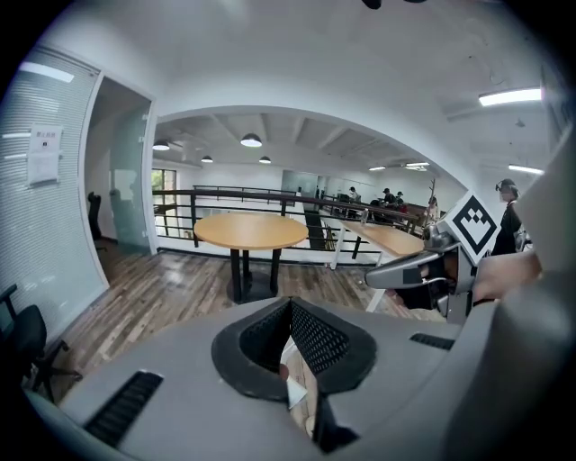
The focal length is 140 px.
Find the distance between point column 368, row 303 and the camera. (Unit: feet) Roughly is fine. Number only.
4
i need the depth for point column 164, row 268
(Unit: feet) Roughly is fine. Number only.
5
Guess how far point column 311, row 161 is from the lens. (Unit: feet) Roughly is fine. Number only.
22
